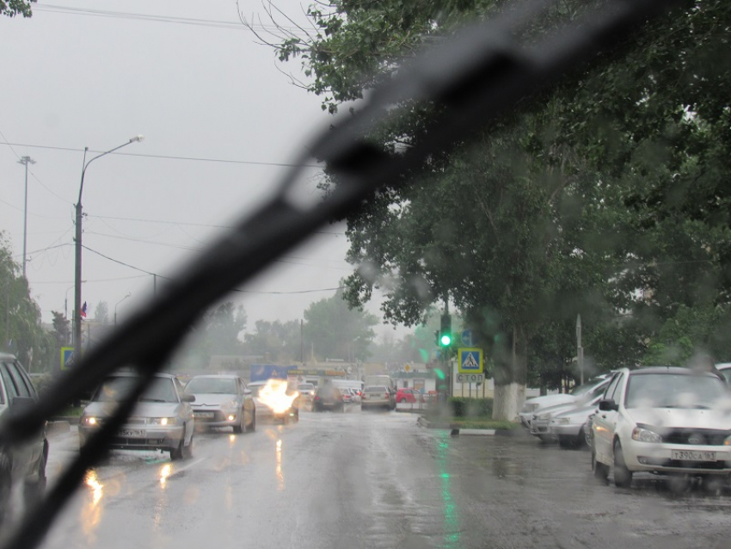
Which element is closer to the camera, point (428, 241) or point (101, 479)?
point (101, 479)

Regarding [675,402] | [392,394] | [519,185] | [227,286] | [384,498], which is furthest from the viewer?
[392,394]

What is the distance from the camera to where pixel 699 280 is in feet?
120

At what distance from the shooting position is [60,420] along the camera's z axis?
24766mm

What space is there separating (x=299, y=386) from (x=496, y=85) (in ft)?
167

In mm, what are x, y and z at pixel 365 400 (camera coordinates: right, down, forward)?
(-23, 6839, 51781)

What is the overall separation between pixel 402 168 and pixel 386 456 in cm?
520

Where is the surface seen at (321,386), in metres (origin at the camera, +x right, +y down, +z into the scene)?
(-2.37, 6.01, 51.09)

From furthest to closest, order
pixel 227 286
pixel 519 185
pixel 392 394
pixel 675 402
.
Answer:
pixel 392 394 → pixel 519 185 → pixel 227 286 → pixel 675 402

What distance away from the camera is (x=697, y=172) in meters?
14.7

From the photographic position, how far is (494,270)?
1201 inches

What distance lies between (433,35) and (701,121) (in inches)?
181

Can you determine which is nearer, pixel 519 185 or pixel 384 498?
pixel 384 498

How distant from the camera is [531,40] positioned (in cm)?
1166

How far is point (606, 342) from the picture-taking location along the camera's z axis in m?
35.7

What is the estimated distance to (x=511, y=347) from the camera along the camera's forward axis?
33625 millimetres

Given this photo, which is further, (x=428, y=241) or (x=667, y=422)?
(x=428, y=241)

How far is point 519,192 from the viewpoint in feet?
96.1

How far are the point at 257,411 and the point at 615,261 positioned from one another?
13.6 m

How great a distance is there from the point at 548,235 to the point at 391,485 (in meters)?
20.5

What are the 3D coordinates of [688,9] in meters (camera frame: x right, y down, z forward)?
(3.54, -2.90, 10.46)

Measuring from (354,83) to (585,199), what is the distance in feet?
63.3

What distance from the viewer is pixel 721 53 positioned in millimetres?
10672
